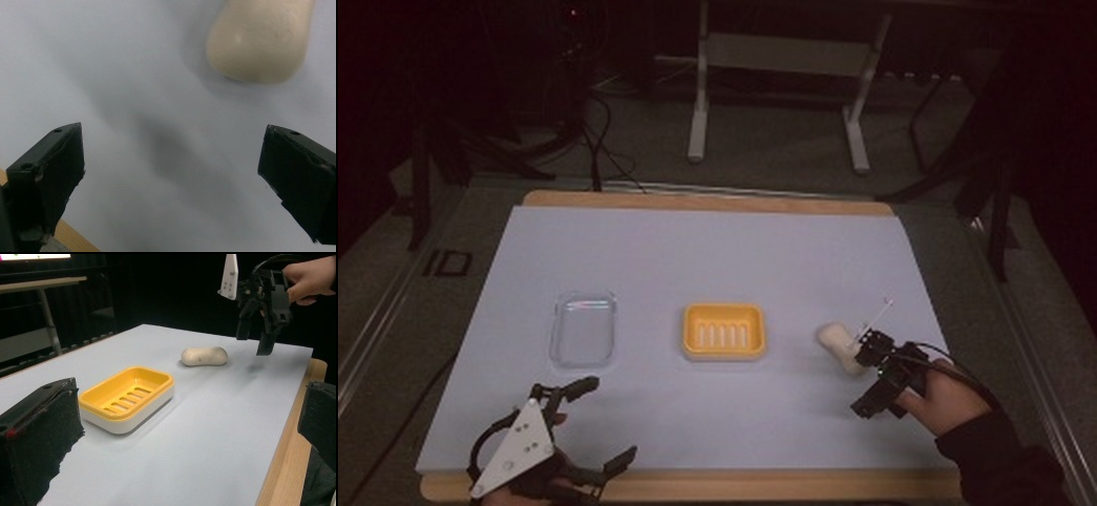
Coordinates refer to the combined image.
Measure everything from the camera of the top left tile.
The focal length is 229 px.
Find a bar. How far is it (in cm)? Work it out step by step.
Pixel: (258, 40)
Endpoints: (206, 42), (307, 42)
Size in the image = 307 - 206 = 101 px
Actual size ≈ 4.8 cm
Depth = focal length × actual size / size in the image = 229 × 4.8 / 101 = 10.9 cm
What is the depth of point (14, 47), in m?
0.133
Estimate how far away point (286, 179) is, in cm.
8.0
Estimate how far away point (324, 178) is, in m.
0.064
